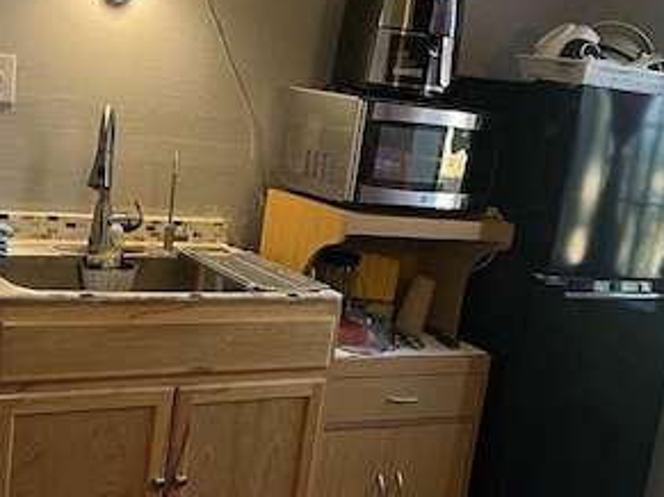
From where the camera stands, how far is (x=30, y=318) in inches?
87.4

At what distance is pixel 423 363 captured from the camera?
9.65 feet

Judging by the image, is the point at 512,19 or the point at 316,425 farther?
the point at 512,19

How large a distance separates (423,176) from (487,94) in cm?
43

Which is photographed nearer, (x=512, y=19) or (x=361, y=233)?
(x=361, y=233)

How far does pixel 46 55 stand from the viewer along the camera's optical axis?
107 inches

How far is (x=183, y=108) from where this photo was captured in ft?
9.73

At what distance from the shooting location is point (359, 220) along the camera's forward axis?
282 cm

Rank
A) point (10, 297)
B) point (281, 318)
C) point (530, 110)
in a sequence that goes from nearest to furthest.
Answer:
point (10, 297) → point (281, 318) → point (530, 110)

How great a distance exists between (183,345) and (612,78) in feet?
4.82

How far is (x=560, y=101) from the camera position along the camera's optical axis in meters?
2.95

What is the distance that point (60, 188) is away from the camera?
2815 mm

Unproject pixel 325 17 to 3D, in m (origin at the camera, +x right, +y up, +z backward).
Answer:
(-0.02, 0.68, -3.15)

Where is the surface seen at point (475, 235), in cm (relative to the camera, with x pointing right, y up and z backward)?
(41, 3, -302)

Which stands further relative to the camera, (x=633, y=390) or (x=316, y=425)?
(x=633, y=390)

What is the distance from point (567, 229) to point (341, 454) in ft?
2.92

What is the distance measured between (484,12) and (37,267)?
1.67 meters

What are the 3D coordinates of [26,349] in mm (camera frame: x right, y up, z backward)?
(-653, -217, -2226)

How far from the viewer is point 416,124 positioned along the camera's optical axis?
9.30ft

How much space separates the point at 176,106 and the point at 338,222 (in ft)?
1.90

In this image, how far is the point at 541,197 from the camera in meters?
2.99

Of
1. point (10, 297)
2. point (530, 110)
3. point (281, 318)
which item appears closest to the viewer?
point (10, 297)

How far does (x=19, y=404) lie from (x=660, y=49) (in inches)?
93.7
